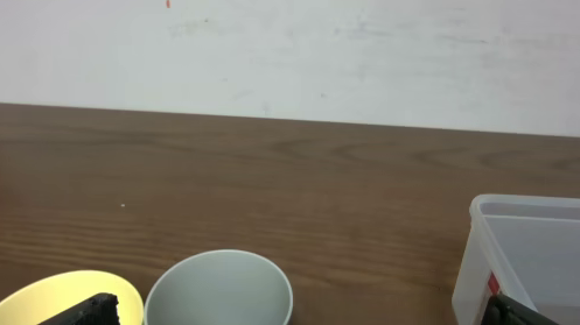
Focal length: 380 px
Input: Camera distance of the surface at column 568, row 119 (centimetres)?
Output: 57.7 centimetres
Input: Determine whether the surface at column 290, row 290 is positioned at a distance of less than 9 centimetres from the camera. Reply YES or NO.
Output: NO
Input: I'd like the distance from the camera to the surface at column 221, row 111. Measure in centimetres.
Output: 60.9 centimetres
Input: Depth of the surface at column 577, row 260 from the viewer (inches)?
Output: 11.3 inches
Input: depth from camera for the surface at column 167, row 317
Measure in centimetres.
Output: 22.1 centimetres
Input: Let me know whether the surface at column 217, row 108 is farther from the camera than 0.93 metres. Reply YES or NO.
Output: NO
